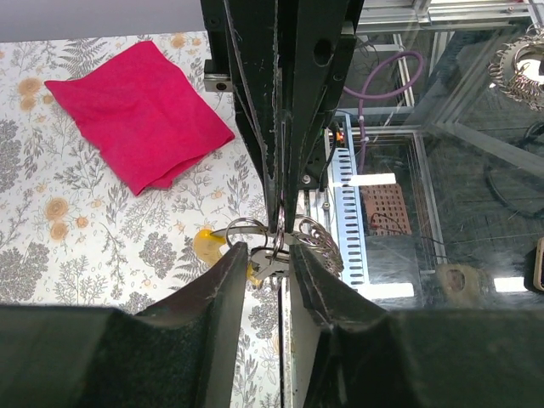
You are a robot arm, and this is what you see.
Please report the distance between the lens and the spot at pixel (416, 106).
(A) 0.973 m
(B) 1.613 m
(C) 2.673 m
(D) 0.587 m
(D)
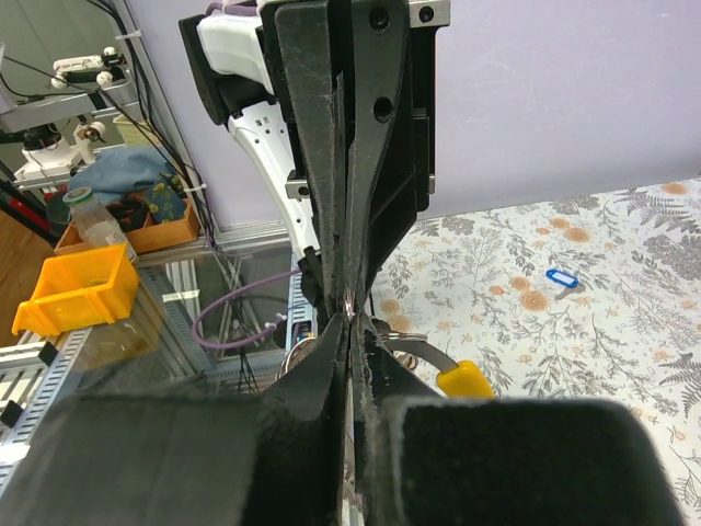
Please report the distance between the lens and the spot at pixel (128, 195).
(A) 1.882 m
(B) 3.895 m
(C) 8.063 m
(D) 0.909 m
(D)
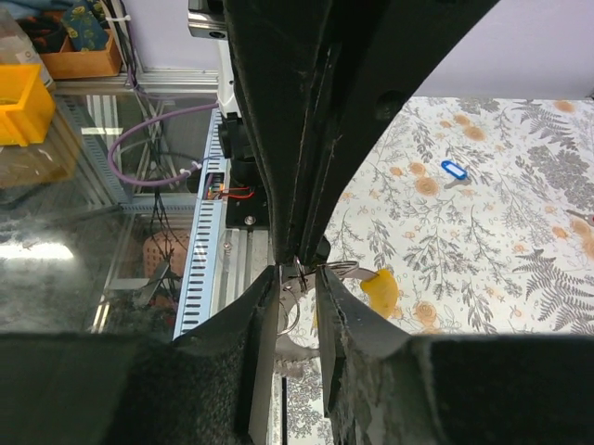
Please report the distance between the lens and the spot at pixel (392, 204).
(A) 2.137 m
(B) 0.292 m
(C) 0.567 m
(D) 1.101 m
(C)
